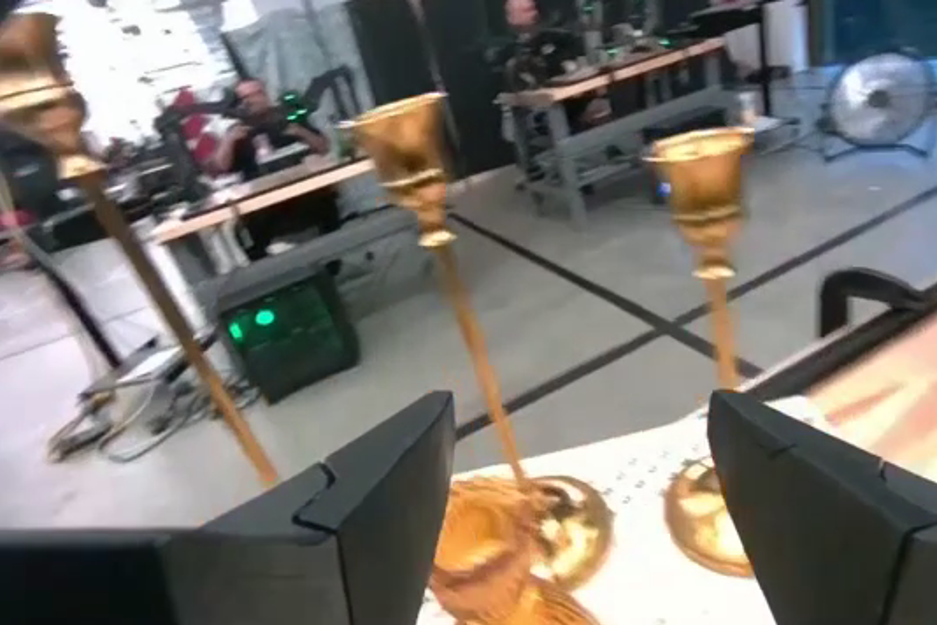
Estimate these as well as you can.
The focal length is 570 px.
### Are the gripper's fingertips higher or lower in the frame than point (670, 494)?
higher

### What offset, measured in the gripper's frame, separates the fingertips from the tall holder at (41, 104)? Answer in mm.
166 mm to the left, 59 mm up, 93 mm forward

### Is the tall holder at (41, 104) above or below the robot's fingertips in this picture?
above

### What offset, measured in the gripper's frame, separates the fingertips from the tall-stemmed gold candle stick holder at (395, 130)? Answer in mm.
53 mm to the left, 51 mm up, 89 mm forward

